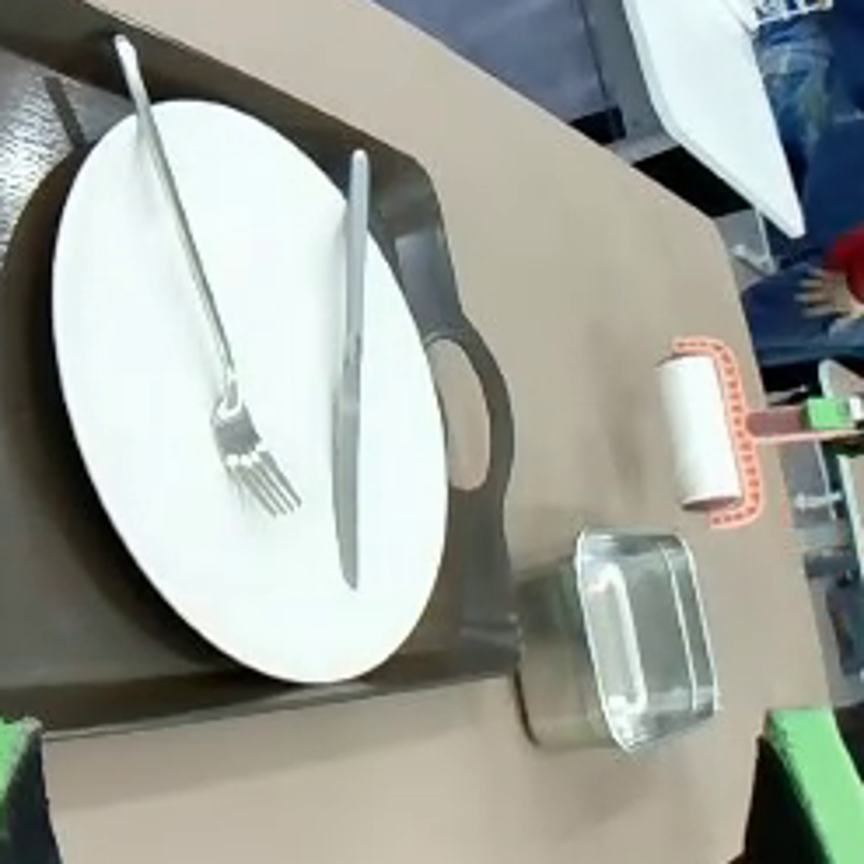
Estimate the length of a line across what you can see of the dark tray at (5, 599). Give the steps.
Actual size ≈ 28.0 cm
Edge pixels: (131, 23), (209, 715)
Size in pixels = sqrt((209 - 131)^2 + (715 - 23)^2) = 696 px
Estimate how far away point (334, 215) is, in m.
0.616
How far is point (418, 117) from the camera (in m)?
0.777
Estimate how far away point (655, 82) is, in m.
1.344
